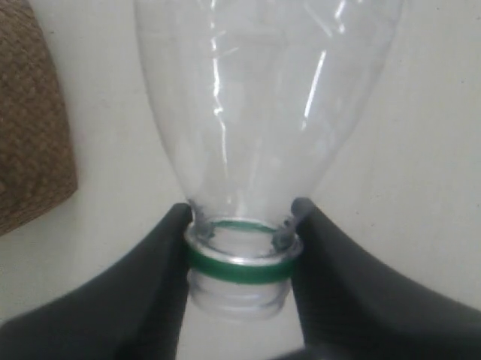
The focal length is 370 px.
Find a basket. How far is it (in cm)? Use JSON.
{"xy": [30, 127], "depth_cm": 24.1}
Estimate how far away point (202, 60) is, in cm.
26.0
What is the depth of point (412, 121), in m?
0.238
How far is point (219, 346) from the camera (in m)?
0.273
